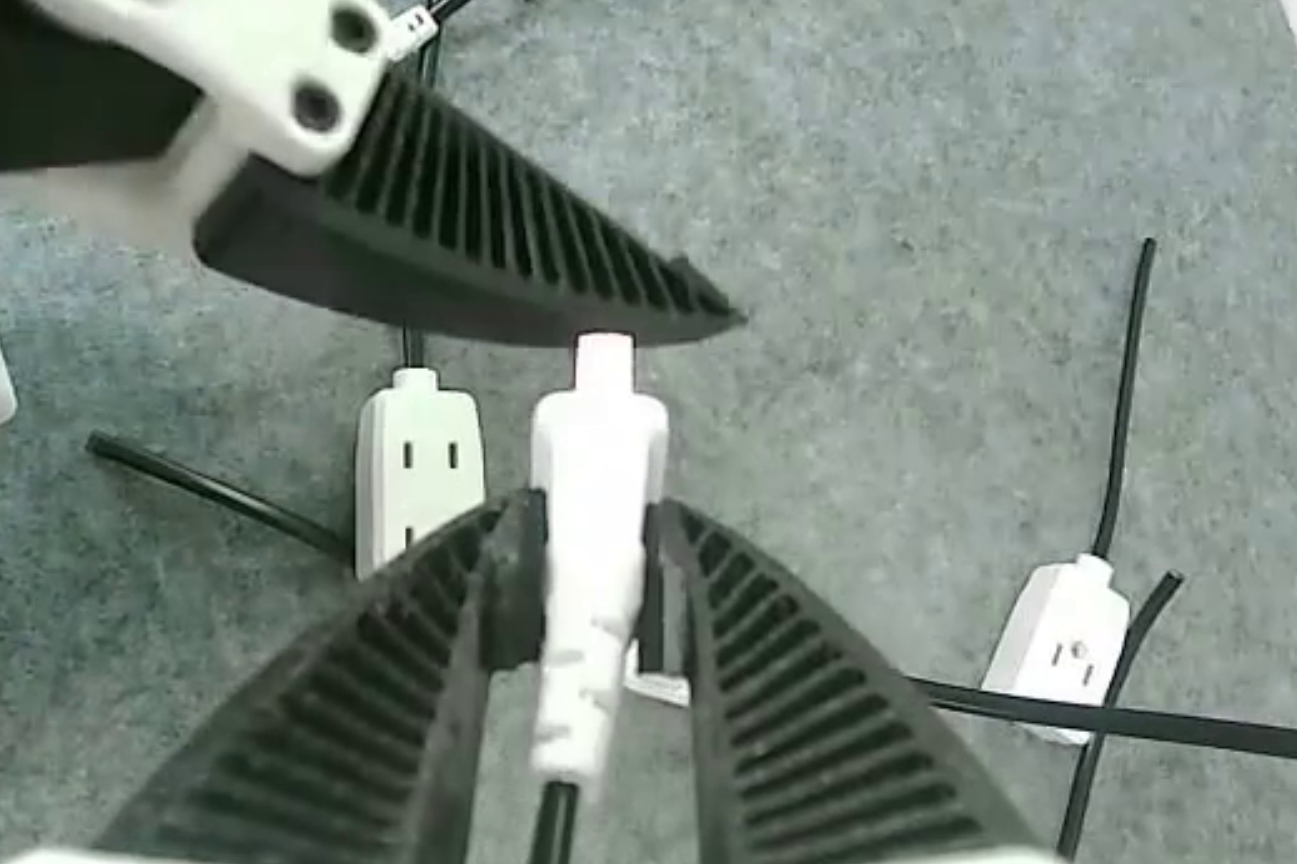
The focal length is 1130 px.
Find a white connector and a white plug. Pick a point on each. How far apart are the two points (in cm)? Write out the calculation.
White connector: pixel (416, 462), depth: about 28.9 cm
White plug: pixel (1062, 637), depth: about 34.6 cm
Offset in the image plane: about 19.4 cm
Depth offset = 34.6 - 28.9 = 5.7 cm
Total distance = sqrt(offset in the image plane^2 + depth offset^2) = sqrt(19.4^2 + 5.7^2) = 20.2 cm
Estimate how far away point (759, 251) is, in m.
0.363
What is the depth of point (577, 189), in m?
0.346
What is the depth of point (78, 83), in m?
0.106
